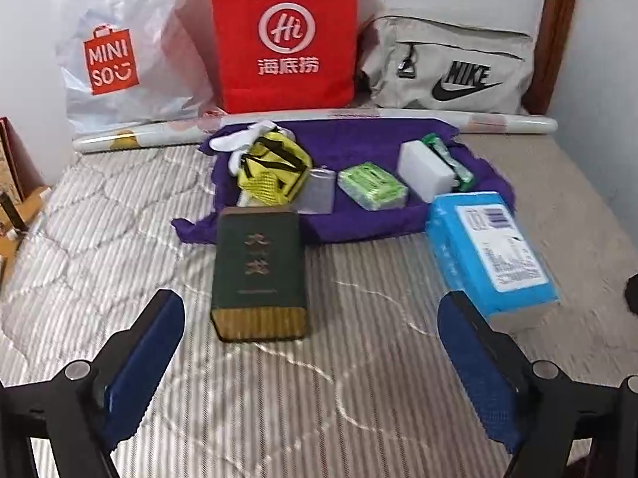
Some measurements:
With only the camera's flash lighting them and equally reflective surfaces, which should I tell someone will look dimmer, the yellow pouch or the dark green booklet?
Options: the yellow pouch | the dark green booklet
the yellow pouch
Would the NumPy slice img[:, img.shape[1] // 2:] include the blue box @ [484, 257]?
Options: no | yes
yes
